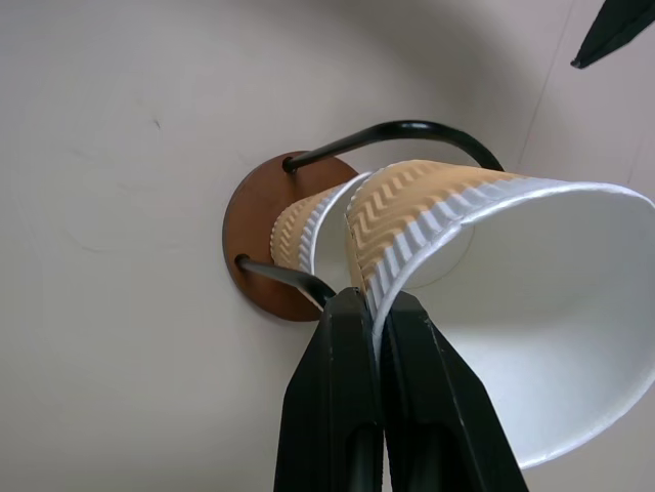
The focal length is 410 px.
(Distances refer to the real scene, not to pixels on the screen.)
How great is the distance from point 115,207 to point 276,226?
0.285 feet

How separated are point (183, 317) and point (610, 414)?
0.670 feet

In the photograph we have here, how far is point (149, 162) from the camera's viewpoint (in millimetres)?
222

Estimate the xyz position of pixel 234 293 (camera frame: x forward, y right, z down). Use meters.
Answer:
(0.247, -0.054, 0.029)

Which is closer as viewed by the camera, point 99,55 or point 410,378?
point 410,378

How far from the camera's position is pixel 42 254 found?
0.20m

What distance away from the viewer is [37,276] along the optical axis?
0.656ft

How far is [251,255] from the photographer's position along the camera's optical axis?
242 millimetres

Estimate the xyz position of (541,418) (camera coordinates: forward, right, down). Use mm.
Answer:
(97, 53, 42)

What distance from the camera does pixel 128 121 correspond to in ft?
0.71

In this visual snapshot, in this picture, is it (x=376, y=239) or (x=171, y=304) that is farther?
(x=171, y=304)

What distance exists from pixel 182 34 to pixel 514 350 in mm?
230

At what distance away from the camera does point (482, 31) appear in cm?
33.2

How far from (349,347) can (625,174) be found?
51.3 centimetres

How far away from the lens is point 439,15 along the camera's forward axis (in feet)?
1.03

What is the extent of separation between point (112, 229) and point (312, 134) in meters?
0.14

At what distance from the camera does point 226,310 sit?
0.24 m

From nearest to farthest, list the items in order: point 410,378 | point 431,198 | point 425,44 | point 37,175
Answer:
point 410,378
point 431,198
point 37,175
point 425,44

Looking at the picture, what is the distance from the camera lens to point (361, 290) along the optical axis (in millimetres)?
85

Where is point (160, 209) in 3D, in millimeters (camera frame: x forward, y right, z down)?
(225, -91, -20)

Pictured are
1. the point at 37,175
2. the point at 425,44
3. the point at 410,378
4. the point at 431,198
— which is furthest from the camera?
the point at 425,44

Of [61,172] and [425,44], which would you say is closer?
[61,172]

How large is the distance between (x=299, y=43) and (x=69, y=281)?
0.641 ft
